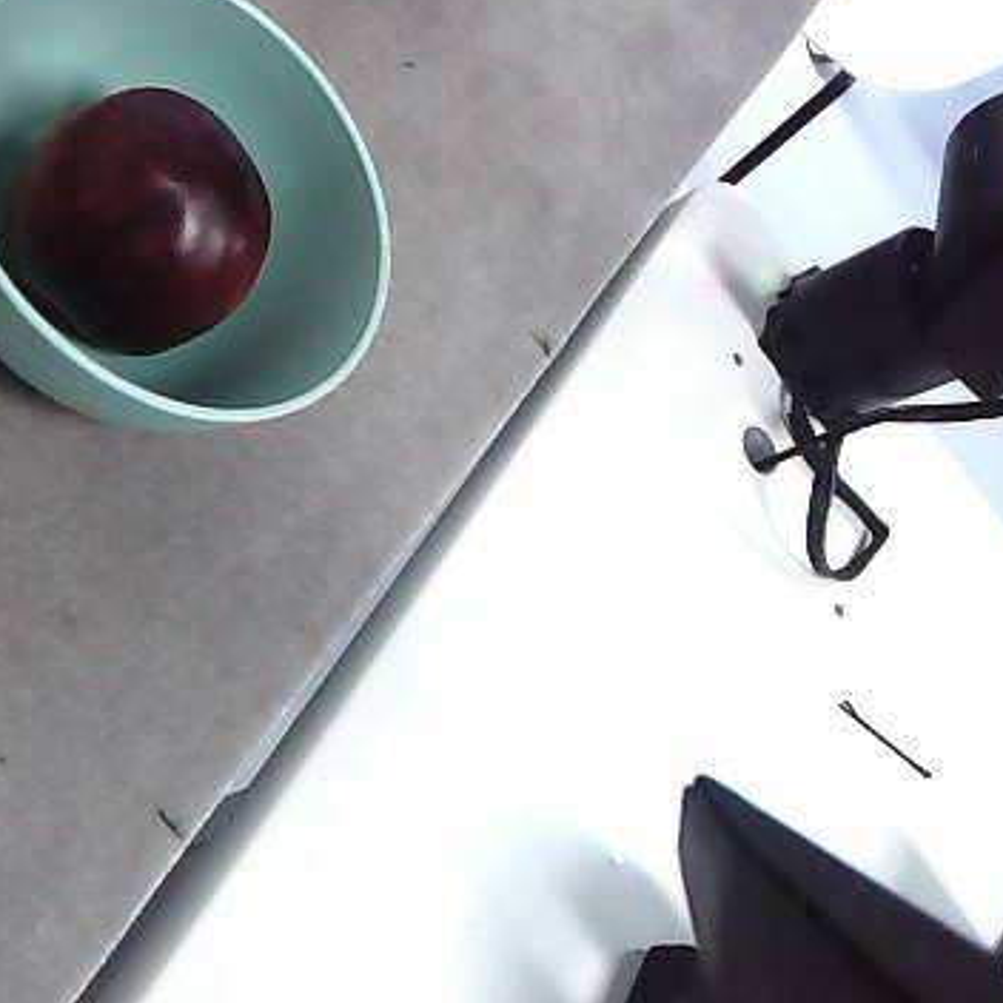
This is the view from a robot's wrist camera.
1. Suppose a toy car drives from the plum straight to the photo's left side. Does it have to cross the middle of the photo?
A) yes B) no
B
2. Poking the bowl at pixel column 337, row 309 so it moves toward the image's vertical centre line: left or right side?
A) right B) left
B
